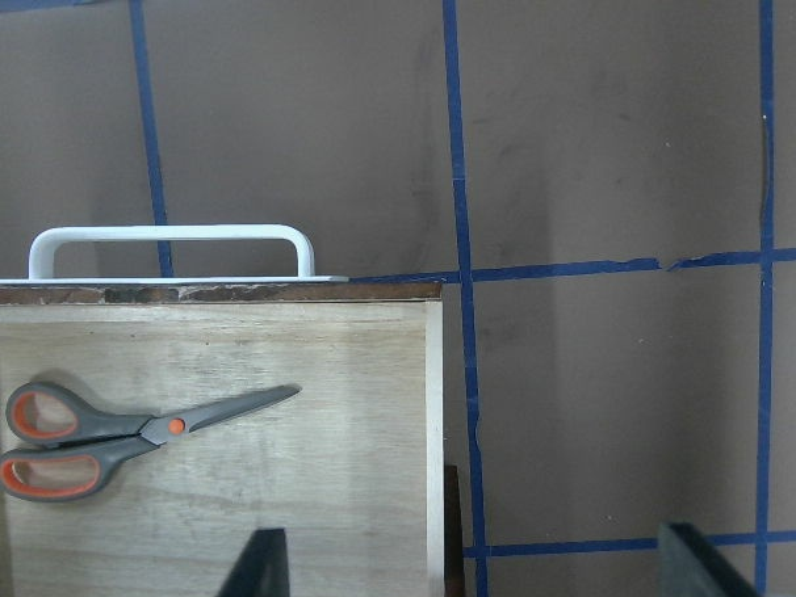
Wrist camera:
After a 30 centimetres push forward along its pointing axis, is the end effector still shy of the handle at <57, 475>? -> Nope
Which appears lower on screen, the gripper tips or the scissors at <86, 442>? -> The gripper tips
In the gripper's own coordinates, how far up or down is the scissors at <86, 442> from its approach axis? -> Down 4.5 centimetres
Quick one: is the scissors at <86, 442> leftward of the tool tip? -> Yep
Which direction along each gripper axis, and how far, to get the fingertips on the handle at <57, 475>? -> Left 25.3 centimetres / down 6.9 centimetres / forward 23.2 centimetres
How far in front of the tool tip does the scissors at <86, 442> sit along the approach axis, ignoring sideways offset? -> 22.8 centimetres
